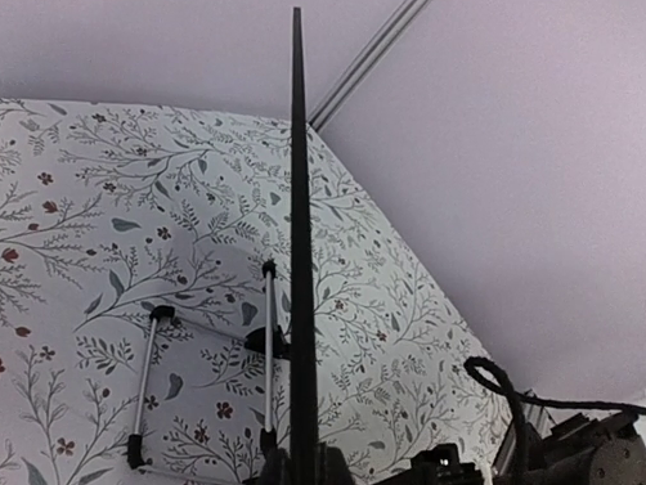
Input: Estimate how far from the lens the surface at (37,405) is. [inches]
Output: 10.1in.
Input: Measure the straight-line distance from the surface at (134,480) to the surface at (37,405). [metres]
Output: 0.090m.
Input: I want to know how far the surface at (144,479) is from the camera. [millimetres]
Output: 275mm.
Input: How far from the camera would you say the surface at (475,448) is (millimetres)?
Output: 548mm.
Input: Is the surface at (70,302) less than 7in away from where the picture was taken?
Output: No.
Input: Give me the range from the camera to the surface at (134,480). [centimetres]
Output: 26.9cm.
